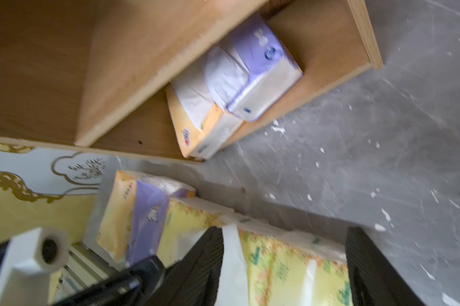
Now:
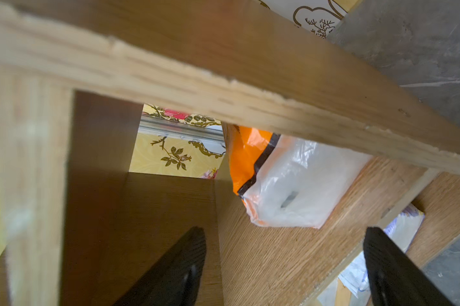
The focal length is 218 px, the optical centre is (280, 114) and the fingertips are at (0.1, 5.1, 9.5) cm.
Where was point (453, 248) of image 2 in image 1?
[310, 105]
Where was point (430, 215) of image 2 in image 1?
[307, 75]
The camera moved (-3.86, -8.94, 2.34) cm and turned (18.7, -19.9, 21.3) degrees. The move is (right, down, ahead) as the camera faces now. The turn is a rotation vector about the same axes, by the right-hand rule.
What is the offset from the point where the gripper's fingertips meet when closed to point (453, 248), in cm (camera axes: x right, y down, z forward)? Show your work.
Match in image 1: (310, 105)
Lens distortion: small, but non-square pixels can throw off triangulation
Estimated depth ≈ 23.2 cm
Right of the camera ≈ 18.4 cm
Down from the camera ≈ 13.4 cm
From the fingertips = (right, down, depth) − fingertips = (18.4, 13.4, 23.2) − (0.1, 5.1, 9.5) = (18.3, 8.3, 13.7) cm
Between the fingers? no
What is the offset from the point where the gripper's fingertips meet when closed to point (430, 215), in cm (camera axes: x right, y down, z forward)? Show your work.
Match in image 1: (307, 75)
Lens distortion: small, but non-square pixels can throw off triangulation
Estimated depth ≈ 24.0 cm
Right of the camera ≈ 16.5 cm
Down from the camera ≈ 10.4 cm
From the fingertips = (right, down, depth) − fingertips = (16.5, 10.4, 24.0) − (0.1, 5.1, 9.5) = (16.4, 5.3, 14.5) cm
Between the fingers? no
